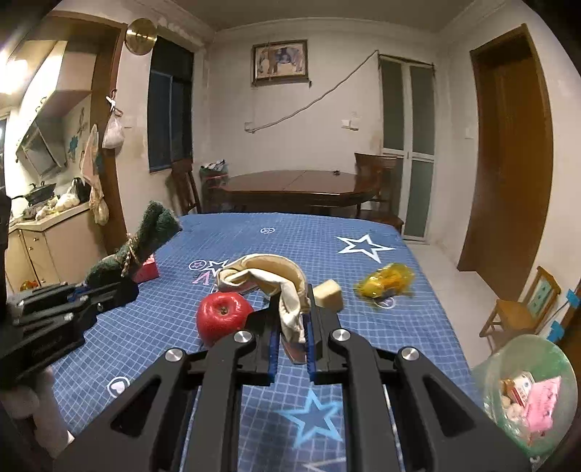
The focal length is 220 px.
Where along the depth axis is the surface at (316, 270), counting from the camera (mm)? No need to be exact.
=> 440 millimeters
How far does the surface at (115, 295) lie from the point of view of this shot (mm)? No need to be exact.
=> 109 millimeters
How much distance separates the camera from the surface at (244, 234) (mm)? No need to be exact.
=> 617 millimeters
